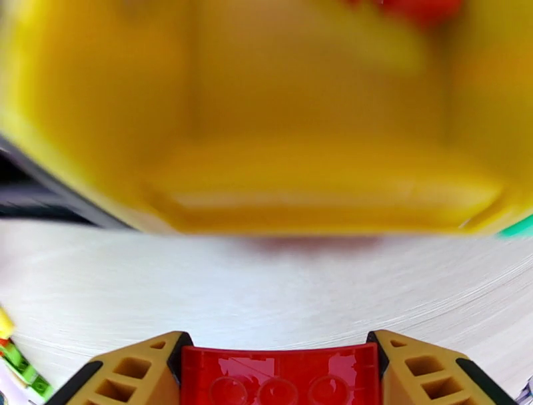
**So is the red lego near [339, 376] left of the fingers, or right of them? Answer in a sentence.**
Relative to the gripper, the red lego near [339, 376] is on the right.

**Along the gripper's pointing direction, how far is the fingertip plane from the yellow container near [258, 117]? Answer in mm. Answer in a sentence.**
For the fingertips to be even with the yellow container near [258, 117], the arm must advance 43 mm.

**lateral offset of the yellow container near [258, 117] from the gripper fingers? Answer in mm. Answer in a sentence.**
The lateral shift required before the jaws line up with the yellow container near [258, 117] is 8 mm left.

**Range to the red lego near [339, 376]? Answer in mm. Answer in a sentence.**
The estimated depth of the red lego near [339, 376] from the camera is 63 mm.

